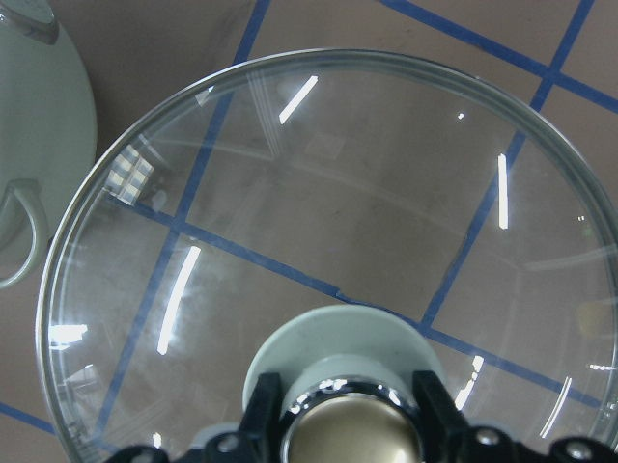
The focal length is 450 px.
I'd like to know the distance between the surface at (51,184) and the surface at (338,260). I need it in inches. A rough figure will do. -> ~9 in
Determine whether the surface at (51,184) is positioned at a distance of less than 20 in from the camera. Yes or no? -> Yes.
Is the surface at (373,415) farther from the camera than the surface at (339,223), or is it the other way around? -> The surface at (339,223) sits farther back.
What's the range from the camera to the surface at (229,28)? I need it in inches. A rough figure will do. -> About 14 in from the camera.
